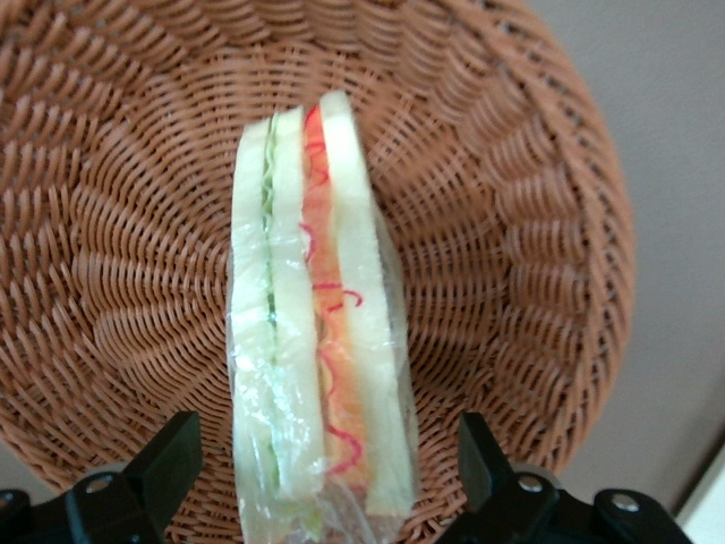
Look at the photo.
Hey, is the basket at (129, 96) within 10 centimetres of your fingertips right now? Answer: no
